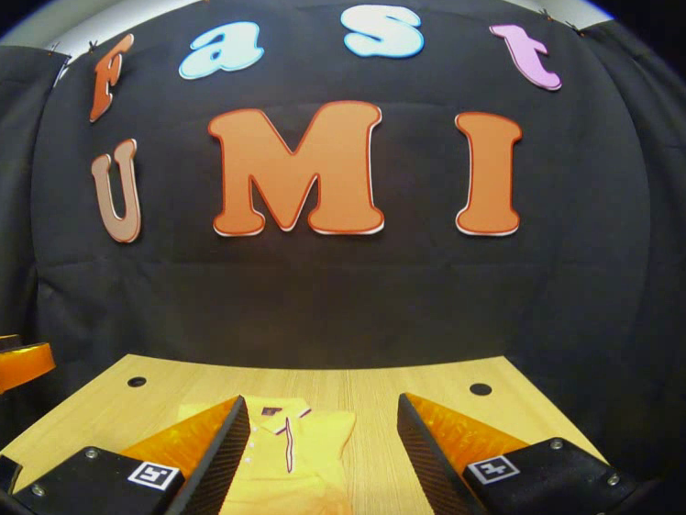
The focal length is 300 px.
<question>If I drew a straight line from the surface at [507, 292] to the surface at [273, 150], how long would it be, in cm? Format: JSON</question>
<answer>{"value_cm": 61.9}</answer>
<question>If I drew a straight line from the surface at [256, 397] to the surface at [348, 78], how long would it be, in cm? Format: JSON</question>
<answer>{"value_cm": 75.5}</answer>
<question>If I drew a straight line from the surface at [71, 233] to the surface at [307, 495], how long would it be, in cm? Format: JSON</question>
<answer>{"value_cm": 86.3}</answer>
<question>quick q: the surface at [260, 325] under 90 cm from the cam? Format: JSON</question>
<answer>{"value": true}</answer>
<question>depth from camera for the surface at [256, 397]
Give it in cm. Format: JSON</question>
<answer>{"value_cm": 52.1}</answer>
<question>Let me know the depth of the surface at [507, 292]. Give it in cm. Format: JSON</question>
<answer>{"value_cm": 61.7}</answer>
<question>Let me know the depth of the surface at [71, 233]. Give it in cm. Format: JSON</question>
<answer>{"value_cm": 53.7}</answer>
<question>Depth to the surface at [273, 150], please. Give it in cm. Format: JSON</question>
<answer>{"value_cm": 52.5}</answer>
